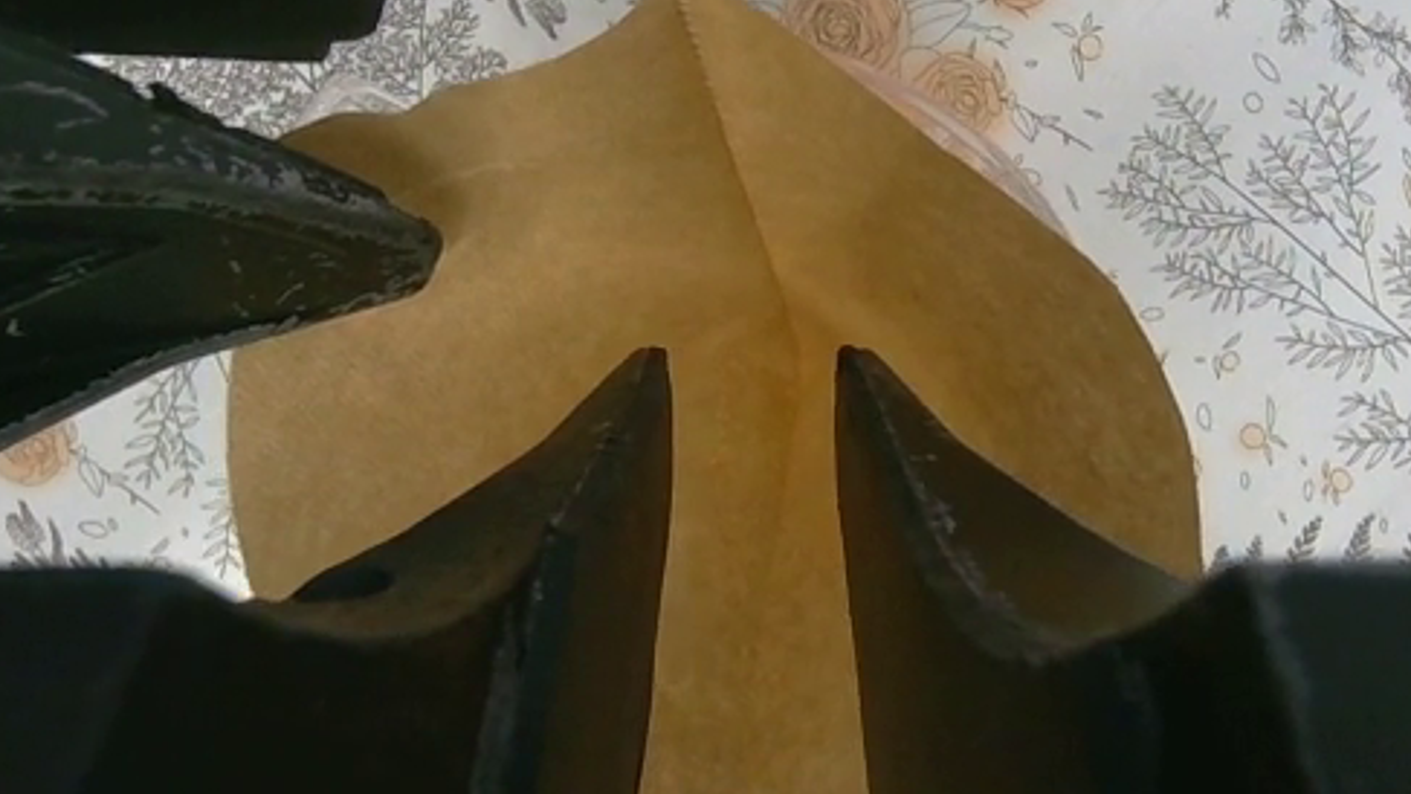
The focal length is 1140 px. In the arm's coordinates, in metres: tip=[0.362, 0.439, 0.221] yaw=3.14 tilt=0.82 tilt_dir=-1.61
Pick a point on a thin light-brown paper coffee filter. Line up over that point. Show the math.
Thin light-brown paper coffee filter: at (583, 262)
Going straight down, the gripper lands at: (733, 263)
Error right in the image ≈ -0.020 m
Error up in the image ≈ 0.016 m
Image right, in the arm's axes = (cos(yaw), sin(yaw)) = (cos(3.14), sin(3.14)) = (-1.000, 0.002)
Image up, in the arm's axes = (-sin(yaw), cos(yaw)) = (-0.002, -1.000)
Move = error right × image right + error up × image up = -0.020 × (-1.000, 0.002) + 0.016 × (-0.002, -1.000) = (0.020, -0.016) m
New position = tip + move = (0.362, 0.439) + (0.020, -0.016) = (0.382, 0.423) m
Length of the move = √(0.020² + (-0.016)²) = 0.026 m
Lined up already (within 0.02 m)? 0.026 ≥ 0.02, so no
